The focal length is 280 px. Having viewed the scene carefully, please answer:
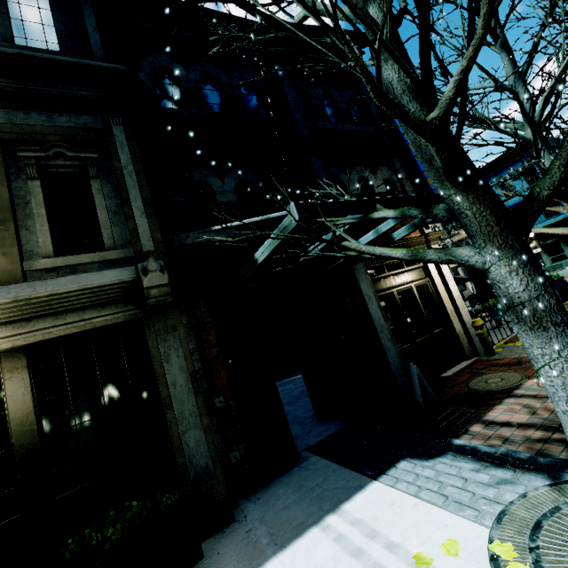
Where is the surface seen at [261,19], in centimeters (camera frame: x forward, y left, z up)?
(255, 20, 238)

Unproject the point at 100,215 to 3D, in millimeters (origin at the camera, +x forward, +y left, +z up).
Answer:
(4387, 2831, 1062)

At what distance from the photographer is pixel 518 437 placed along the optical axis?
3.58 m

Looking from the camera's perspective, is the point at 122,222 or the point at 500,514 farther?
the point at 122,222

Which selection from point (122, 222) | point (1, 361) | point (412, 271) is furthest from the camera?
point (412, 271)

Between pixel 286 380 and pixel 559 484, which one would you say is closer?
pixel 559 484

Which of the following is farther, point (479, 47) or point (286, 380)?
point (286, 380)

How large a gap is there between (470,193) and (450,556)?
283 centimetres

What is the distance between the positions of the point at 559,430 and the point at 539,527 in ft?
5.81

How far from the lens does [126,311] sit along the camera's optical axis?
3.94 meters

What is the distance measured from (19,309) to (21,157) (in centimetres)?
236

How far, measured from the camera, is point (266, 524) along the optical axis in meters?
3.51

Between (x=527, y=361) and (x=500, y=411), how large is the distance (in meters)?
2.51

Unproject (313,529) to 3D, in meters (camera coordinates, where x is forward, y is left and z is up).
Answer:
(3.14, -0.33, -2.72)

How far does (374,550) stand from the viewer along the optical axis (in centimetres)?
261

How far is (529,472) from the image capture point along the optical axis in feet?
9.55

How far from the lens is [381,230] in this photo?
4.20 meters

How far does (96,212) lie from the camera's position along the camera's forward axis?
4398 millimetres

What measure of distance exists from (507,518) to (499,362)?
511cm

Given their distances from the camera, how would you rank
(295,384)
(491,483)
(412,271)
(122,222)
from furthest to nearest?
(295,384) → (412,271) → (122,222) → (491,483)

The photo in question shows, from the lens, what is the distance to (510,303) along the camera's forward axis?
1997 mm

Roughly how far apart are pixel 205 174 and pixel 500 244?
205 inches

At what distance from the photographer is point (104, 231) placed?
14.2ft
